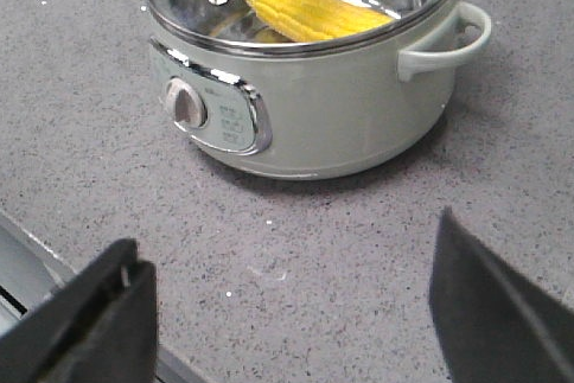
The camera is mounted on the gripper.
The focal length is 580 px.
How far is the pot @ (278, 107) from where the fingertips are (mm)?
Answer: 266
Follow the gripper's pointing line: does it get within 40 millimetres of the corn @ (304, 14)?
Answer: Yes
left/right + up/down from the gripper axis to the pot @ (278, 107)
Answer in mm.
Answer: 5 left; 56 down
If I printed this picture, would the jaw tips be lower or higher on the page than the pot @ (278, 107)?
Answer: Lower
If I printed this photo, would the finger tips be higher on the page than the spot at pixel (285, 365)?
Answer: Yes
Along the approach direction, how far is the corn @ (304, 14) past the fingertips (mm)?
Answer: 377
